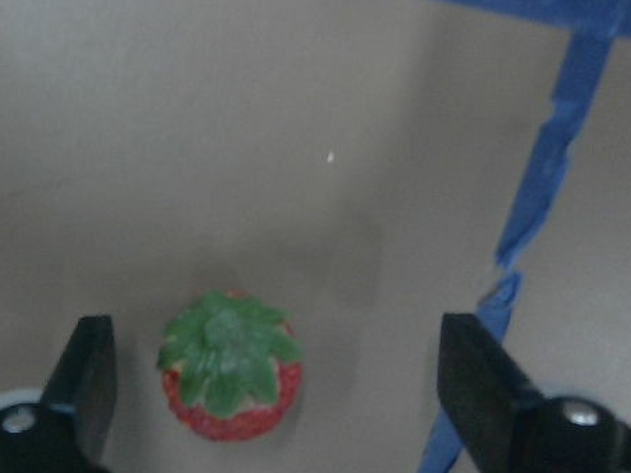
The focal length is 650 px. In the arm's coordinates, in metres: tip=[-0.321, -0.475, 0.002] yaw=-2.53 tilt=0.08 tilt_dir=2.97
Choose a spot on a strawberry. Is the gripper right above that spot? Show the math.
Strawberry: at (228, 362)
Spot straight below the gripper: (276, 342)
Gap right in the image ≈ -0.012 m
Gap up in the image ≈ 0.009 m, ignoring height (the point only appears below the landing spot because of the viewpoint)
Image right, in the arm's axes = (cos(yaw), sin(yaw)) = (cos(-2.53), sin(-2.53)) = (-0.819, -0.574)
Image up, in the arm's axes = (-sin(yaw), cos(yaw)) = (0.574, -0.819)
Move = gap right · image right + gap up · image up = -0.012 · (-0.819, -0.574) + 0.009 · (0.574, -0.819) = (0.015, 0.000) m
Goal = tip + move = (-0.321, -0.475) + (0.015, 0.000) = (-0.306, -0.475) m
Length of the move = √(0.015² + 0.000²) = 0.015 m
Lined up (within 0.02 m)? 0.015 < 0.02, so yes
